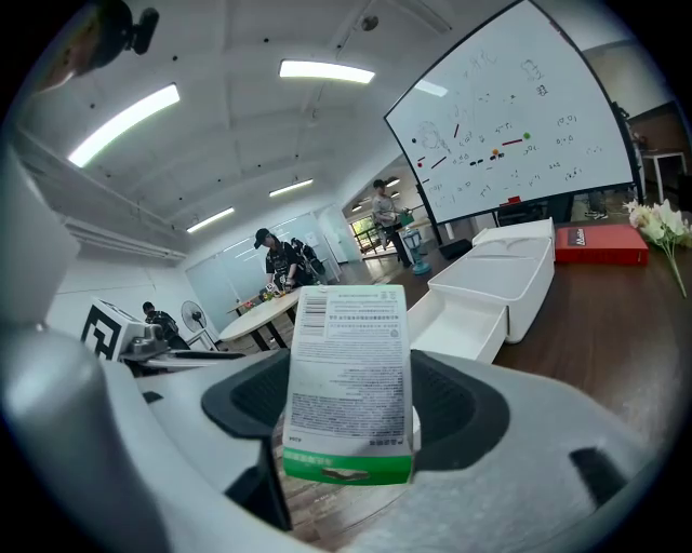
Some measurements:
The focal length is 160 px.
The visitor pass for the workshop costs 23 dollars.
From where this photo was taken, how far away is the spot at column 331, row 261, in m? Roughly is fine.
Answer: 5.2 meters.
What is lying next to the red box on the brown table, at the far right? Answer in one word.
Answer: Flowers
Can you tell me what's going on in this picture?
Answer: A gripper holds up a white and green package in a bright workspace, with an open white drawer unit nearby, a large whiteboard, and a few people in the background.
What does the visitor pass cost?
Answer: The visitor pass costs 23 dollars.
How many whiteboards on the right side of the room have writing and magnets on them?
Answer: Just one
